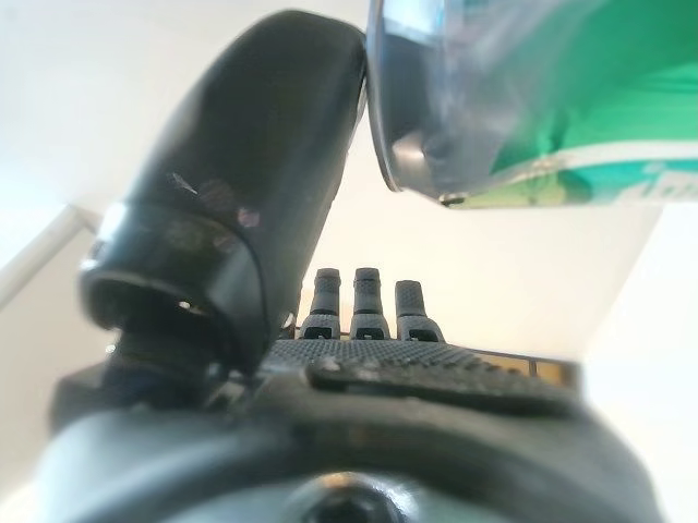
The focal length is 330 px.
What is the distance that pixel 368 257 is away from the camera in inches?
16.78

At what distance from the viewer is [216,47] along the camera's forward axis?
0.275 meters

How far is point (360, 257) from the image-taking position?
430 mm
